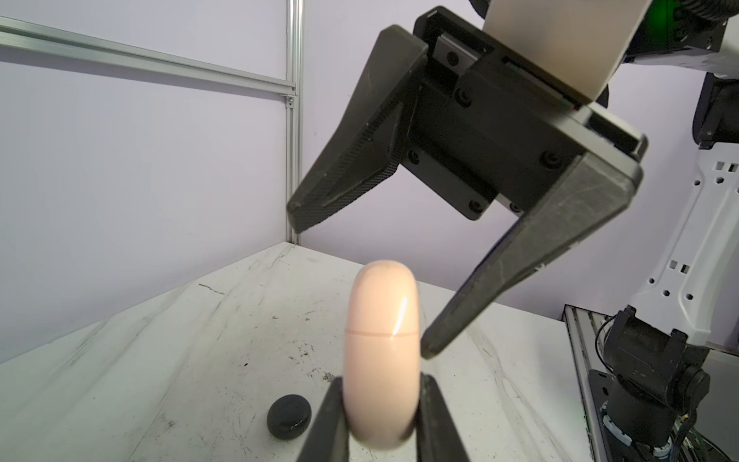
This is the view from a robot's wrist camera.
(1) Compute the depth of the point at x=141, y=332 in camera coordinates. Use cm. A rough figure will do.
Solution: 52 centimetres
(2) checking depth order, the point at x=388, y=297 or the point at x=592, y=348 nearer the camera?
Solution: the point at x=388, y=297
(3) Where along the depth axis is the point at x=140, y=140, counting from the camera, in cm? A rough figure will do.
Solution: 55 centimetres
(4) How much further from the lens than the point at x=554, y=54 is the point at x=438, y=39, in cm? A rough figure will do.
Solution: 2 centimetres
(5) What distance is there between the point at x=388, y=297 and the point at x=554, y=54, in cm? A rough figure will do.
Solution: 10 centimetres
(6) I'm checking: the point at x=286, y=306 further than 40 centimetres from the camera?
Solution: yes
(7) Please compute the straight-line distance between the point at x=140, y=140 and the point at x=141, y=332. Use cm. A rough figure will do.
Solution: 29 centimetres
